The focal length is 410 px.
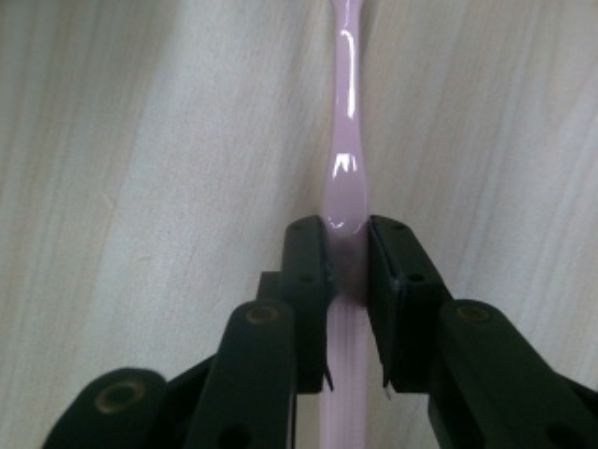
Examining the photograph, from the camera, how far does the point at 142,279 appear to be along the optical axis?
12.0cm

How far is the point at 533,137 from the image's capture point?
0.403 feet

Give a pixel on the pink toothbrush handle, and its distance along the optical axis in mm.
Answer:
(344, 159), 120 mm

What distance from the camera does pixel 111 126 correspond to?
11.7 cm

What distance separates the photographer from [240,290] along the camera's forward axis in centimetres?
12.1

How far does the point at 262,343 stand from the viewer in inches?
2.50

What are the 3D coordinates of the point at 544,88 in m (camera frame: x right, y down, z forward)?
(0.076, -0.042, 0.122)

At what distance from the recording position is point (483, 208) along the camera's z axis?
4.86 inches

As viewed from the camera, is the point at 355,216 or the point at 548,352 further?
the point at 548,352

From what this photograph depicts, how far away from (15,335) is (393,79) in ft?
0.441

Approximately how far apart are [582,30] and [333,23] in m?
0.077

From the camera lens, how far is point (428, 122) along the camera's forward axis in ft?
0.397

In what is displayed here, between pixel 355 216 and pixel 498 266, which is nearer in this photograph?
pixel 355 216

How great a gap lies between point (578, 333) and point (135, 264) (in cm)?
14.0

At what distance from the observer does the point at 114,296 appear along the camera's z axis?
0.392 ft

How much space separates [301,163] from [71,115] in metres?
0.067

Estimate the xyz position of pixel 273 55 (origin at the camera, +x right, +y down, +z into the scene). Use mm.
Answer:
(-7, -49, 117)
